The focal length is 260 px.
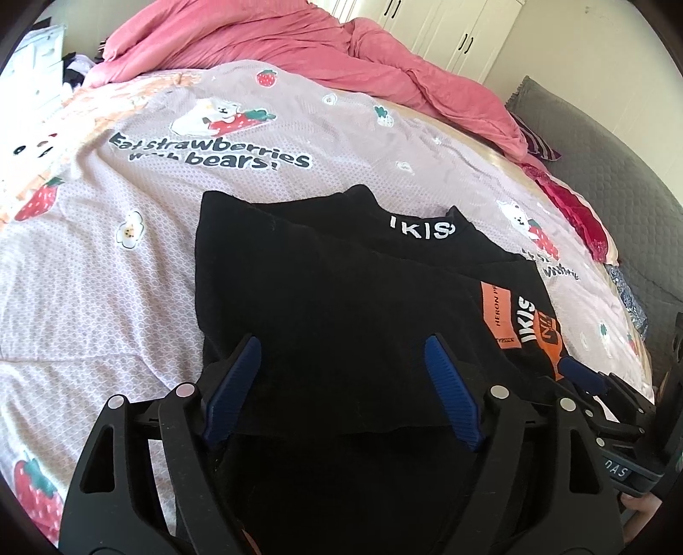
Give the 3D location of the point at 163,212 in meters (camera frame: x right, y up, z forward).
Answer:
(-0.136, 0.046, 0.164)

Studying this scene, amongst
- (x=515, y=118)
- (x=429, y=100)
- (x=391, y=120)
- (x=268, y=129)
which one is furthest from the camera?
(x=515, y=118)

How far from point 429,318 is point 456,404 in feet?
0.351

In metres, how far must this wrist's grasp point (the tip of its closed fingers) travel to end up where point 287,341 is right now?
0.030

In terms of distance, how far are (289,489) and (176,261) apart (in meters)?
0.153

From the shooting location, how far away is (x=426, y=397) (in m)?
0.136

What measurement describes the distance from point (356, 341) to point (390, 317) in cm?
3.2

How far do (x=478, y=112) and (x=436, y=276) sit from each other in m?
1.017

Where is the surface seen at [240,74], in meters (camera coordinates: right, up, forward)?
(-0.217, 0.426, 0.419)

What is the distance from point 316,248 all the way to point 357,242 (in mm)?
46

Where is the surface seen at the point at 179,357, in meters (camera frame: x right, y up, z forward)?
(-0.091, -0.048, 0.121)

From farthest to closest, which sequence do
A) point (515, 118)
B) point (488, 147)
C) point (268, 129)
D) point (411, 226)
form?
point (515, 118)
point (488, 147)
point (268, 129)
point (411, 226)

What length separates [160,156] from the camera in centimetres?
21.9

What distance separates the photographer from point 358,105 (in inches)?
18.63

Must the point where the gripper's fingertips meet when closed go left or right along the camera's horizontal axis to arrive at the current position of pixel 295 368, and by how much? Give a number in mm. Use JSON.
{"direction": "left", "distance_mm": 23}

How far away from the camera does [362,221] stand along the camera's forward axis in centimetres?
23.1

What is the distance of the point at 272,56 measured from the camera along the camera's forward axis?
57.2cm

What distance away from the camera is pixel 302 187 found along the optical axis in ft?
0.819

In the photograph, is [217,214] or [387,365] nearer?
[387,365]

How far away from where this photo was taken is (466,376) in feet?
0.258

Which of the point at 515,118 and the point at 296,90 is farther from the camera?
the point at 515,118

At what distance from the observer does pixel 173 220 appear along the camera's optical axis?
16.8 cm

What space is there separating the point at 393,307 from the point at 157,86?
0.651m

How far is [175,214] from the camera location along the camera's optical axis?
0.175 metres

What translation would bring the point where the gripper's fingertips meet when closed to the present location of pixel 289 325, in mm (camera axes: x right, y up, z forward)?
(-29, 5, 13)

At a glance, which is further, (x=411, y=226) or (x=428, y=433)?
(x=411, y=226)

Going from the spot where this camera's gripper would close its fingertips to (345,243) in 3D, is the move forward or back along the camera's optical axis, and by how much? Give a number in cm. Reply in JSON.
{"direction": "forward", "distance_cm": 6.6}
